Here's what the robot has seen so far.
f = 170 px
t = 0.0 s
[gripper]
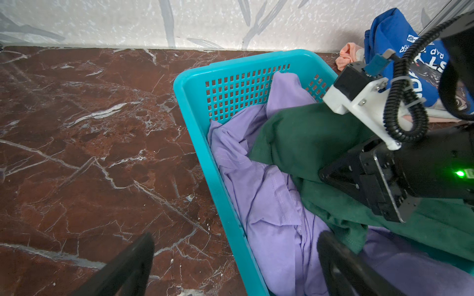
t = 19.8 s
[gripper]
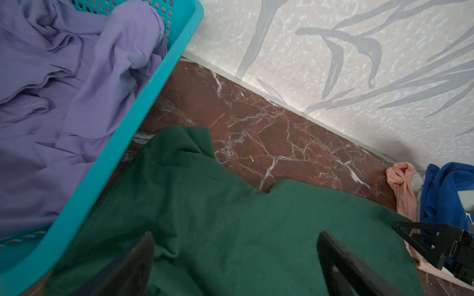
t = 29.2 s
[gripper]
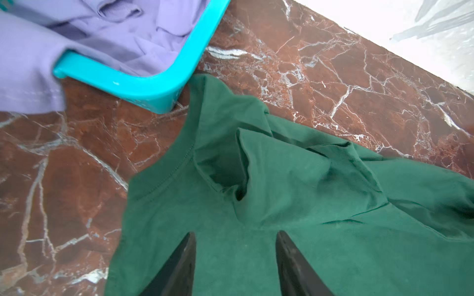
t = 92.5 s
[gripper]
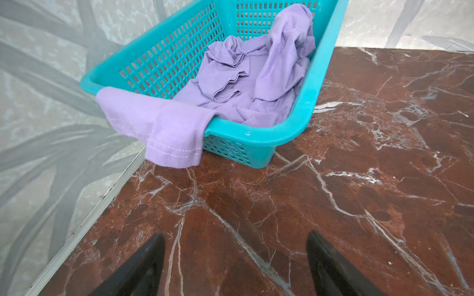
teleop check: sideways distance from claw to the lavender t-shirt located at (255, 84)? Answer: right: 3.3 centimeters
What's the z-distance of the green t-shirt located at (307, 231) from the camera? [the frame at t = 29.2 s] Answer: about 20.4 centimeters
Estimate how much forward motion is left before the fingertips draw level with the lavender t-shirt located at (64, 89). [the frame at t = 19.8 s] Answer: about 16.9 centimeters
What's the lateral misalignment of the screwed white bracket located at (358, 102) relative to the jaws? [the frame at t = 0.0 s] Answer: right: 12.5 centimeters
